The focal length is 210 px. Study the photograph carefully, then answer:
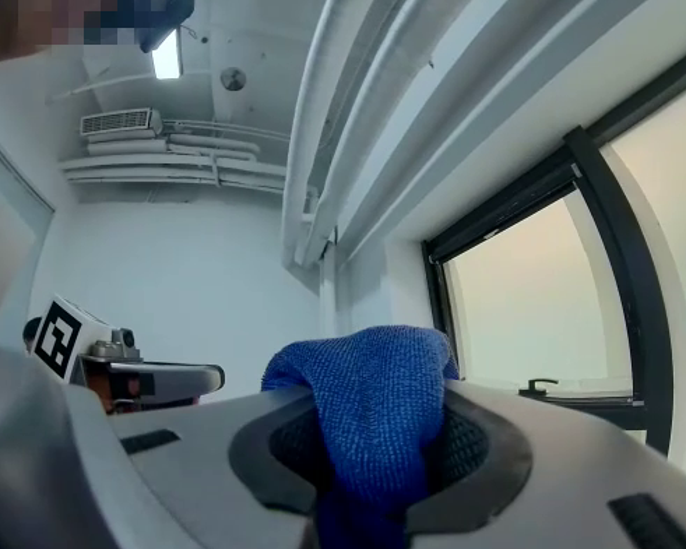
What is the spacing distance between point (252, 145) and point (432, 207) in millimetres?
1902

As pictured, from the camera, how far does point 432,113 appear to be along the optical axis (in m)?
0.64

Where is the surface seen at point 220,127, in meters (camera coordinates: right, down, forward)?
(-1.291, -1.439, 1.773)

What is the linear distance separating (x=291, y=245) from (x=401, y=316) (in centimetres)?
106.9

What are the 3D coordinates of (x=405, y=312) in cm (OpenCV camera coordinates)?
(32.7, 20.2, 106.8)

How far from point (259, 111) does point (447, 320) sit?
8.146 feet

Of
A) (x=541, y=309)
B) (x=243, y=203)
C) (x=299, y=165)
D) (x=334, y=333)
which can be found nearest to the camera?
(x=541, y=309)

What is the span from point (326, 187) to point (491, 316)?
106.4 cm

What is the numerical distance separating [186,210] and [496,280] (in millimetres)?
2778

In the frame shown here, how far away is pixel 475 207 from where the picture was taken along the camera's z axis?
86.2cm

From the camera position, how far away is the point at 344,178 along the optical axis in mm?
962

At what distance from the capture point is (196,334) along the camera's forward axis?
1720 mm

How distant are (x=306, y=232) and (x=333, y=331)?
83.2 centimetres

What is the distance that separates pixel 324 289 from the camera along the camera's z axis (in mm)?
1679

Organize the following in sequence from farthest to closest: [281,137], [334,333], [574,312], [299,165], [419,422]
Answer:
[281,137] > [334,333] > [299,165] > [574,312] > [419,422]

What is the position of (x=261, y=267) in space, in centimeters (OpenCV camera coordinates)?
(-80.3, -6.6, 207.7)

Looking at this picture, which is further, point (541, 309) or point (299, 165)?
point (299, 165)

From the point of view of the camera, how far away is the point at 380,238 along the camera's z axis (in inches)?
48.41

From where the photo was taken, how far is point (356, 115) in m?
0.66

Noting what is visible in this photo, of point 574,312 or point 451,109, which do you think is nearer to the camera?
point 574,312

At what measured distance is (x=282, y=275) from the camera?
2109 millimetres

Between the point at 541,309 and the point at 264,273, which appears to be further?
the point at 264,273

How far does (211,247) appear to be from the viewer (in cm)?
199.0
